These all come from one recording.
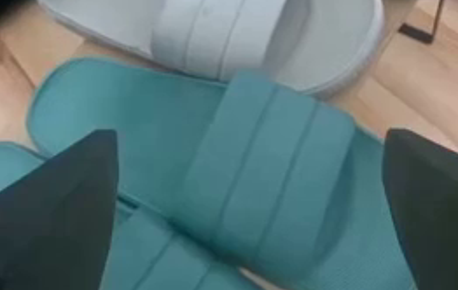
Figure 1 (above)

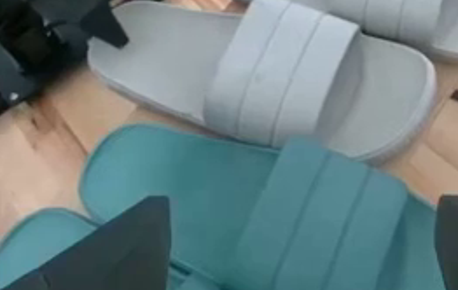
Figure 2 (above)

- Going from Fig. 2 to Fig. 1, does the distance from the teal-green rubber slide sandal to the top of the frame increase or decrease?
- Decrease
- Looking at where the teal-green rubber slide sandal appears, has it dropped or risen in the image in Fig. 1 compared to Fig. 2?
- Risen
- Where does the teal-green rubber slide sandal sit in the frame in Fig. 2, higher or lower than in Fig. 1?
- Lower
